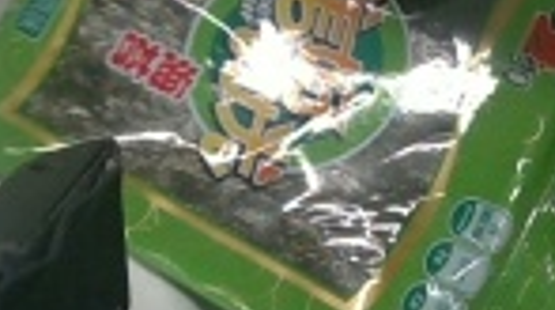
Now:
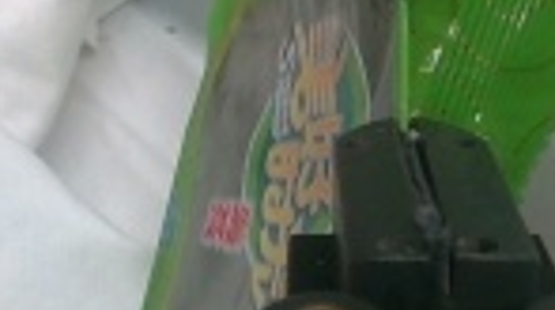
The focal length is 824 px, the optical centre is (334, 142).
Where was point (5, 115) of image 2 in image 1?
out of view
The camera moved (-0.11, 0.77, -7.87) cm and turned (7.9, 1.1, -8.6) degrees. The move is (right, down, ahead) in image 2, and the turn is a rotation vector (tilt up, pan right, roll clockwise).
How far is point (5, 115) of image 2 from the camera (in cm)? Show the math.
In image 1: out of view, so can't triangulate
Depth ≈ 24.8 cm
